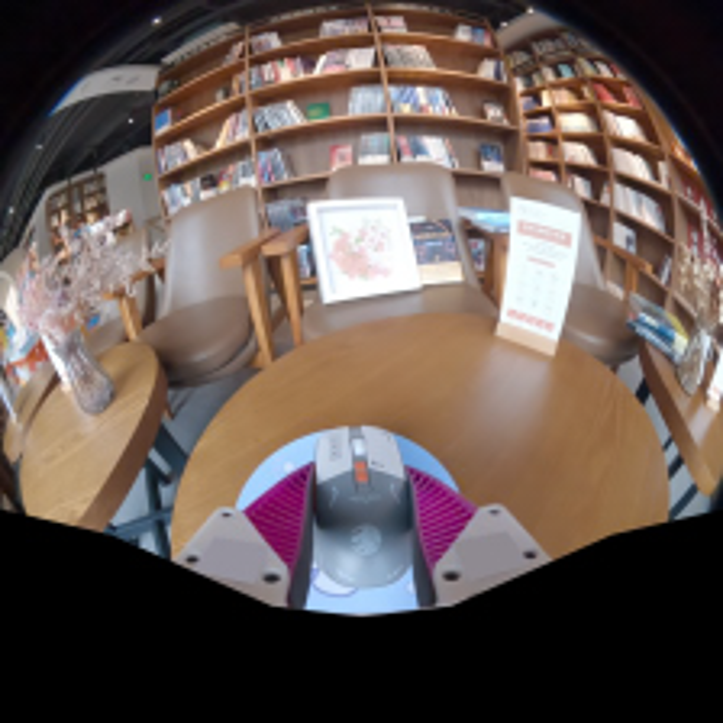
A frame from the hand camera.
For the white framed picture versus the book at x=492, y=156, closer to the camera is the white framed picture.
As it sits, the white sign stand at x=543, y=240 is eight inches tall.
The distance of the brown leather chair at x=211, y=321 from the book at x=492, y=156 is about seventy-five inches.
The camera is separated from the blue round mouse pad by six inches.
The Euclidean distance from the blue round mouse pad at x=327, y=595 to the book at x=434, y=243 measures thirty-five inches.
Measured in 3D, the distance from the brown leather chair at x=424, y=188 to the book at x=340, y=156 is forty-four inches.
